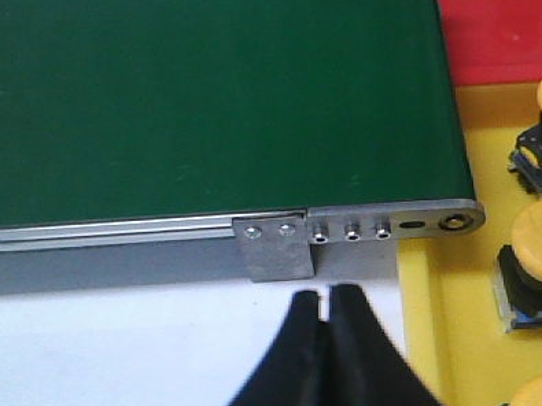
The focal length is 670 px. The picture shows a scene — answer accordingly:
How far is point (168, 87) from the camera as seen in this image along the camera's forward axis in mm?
345

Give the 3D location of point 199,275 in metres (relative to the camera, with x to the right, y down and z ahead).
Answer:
(-0.038, 0.038, 0.370)

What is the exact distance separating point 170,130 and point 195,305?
0.094 meters

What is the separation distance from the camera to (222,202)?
0.309m

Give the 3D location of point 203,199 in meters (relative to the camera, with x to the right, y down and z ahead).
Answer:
(-0.030, -0.002, 0.311)

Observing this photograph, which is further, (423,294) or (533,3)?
(533,3)

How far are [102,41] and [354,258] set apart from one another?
0.584ft

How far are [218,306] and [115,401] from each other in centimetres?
6.5

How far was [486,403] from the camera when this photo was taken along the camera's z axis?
319mm

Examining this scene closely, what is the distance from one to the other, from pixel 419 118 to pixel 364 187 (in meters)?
0.047

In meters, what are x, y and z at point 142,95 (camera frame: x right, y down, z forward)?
(-0.065, -0.054, 0.344)

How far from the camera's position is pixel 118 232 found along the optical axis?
0.317 metres

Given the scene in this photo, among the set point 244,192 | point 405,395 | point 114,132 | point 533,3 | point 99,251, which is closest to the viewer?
point 405,395

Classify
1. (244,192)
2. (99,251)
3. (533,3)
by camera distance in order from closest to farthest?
(244,192) → (99,251) → (533,3)

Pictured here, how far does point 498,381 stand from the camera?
1.059ft

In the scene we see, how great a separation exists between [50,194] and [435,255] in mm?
190

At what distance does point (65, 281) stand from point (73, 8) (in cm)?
14.9

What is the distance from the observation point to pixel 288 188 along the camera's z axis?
1.012 ft

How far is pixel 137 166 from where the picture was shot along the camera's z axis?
0.323 m

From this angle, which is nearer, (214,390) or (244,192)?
(244,192)

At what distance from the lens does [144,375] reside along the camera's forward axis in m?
0.347

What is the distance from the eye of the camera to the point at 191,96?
1.117 feet

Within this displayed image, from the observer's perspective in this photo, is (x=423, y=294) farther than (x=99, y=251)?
No
